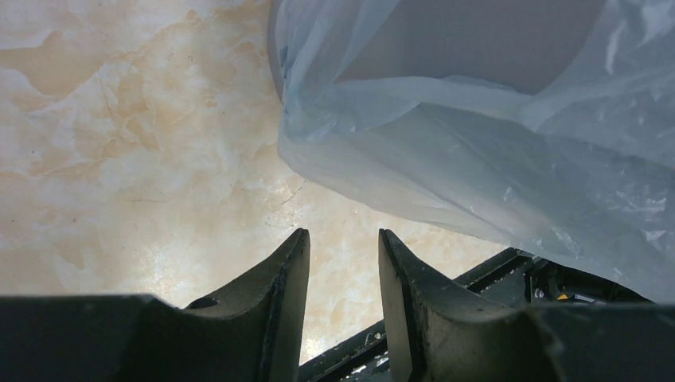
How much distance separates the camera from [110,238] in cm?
20.0

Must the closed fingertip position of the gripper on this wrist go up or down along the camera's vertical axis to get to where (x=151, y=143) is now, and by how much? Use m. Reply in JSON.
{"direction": "up", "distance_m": 0.048}

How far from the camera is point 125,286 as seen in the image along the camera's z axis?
207 millimetres

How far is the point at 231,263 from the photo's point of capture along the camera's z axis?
0.24m

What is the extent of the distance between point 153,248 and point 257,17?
0.545ft

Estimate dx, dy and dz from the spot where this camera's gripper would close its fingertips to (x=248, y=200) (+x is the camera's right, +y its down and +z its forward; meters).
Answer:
(-0.067, -0.012, 0.094)

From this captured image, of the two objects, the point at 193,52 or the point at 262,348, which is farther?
the point at 193,52

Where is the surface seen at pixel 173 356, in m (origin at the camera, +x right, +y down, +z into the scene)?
(-0.019, 0.019, 0.039)

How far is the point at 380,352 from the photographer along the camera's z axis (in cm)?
33.3

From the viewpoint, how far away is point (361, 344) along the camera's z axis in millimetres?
321

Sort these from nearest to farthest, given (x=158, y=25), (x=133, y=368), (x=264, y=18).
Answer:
(x=133, y=368) → (x=158, y=25) → (x=264, y=18)

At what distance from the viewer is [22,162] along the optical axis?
0.17m

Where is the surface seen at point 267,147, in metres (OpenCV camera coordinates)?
(-0.055, -0.031, 0.247)

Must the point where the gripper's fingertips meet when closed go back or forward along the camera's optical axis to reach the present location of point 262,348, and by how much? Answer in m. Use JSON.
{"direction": "back", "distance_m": 0.083}

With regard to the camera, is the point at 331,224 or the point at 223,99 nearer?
the point at 223,99

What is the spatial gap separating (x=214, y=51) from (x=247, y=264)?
0.481 feet

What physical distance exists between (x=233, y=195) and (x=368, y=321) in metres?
0.18

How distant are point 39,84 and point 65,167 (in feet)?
0.14

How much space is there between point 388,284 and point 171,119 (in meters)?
0.17

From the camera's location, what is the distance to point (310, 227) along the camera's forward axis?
0.27 m

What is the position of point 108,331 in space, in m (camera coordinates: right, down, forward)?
(-0.023, 0.014, 0.033)

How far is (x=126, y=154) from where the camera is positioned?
7.85 inches

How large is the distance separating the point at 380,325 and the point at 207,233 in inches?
7.49

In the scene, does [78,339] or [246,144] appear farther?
[246,144]

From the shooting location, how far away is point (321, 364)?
0.30 metres

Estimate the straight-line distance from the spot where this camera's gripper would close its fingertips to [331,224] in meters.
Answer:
0.14

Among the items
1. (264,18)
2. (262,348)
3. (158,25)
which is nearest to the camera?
(262,348)
